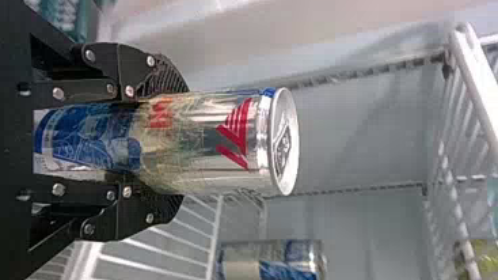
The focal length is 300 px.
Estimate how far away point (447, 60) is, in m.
0.24
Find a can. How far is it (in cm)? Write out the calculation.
Location: (266, 261)
Opposite edges: (216, 263), (326, 263)
Span in the image = 326 - 216 = 110 px
Real span ≈ 13.4 cm
Depth = focal length × real span / span in the image = 300 × 13.4 / 110 = 36.5 cm
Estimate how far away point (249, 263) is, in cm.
34.9
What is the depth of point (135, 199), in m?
0.14
